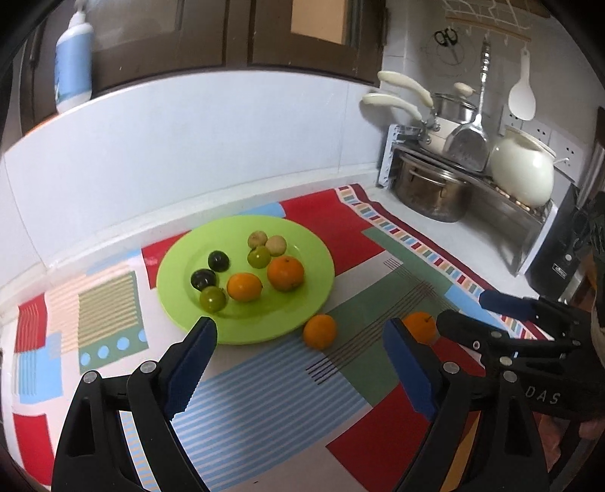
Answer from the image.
In the actual world, point (161, 234) is how far from point (339, 242)?
A: 10.7 inches
B: 32.2 inches
C: 18.6 inches
Answer: A
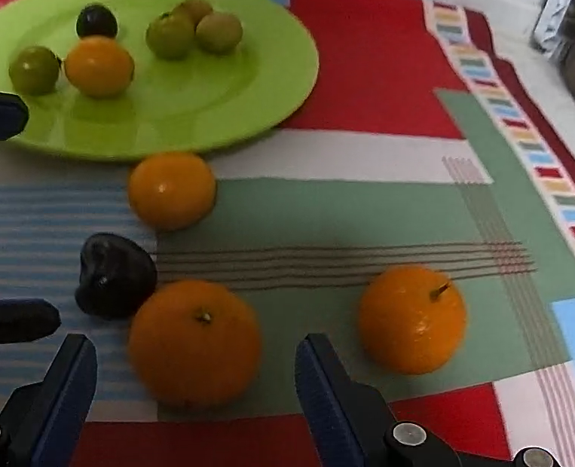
In the actual world, point (506, 264) is how far from point (489, 425)?
A: 3.4 inches
B: 1.8 inches
Answer: A
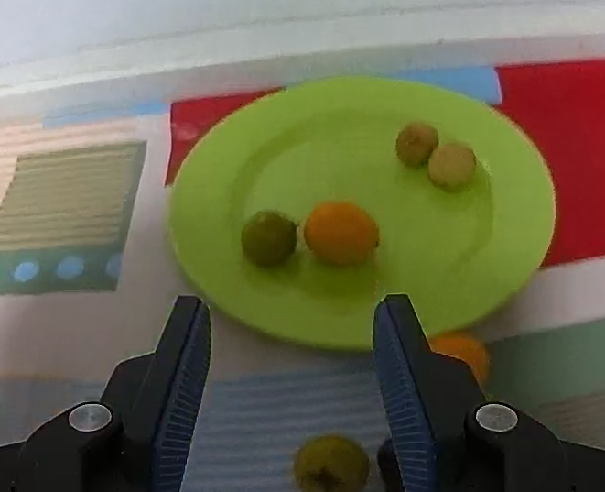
In the actual world, point (22, 404) is how far from point (200, 245)?
A: 5.0 inches
B: 15.0 inches
C: 2.9 inches
D: 8.7 inches
Answer: A
